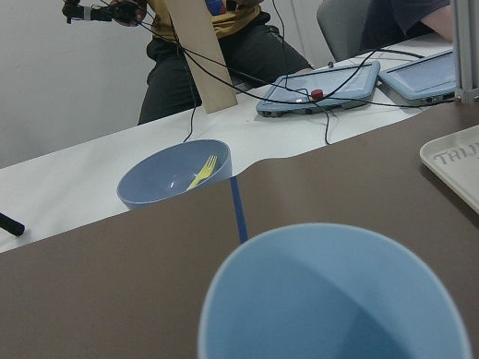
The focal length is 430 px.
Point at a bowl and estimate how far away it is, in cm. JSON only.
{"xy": [163, 176], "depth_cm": 79.0}
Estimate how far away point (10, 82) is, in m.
2.250
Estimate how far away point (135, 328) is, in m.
0.420
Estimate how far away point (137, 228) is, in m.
0.579
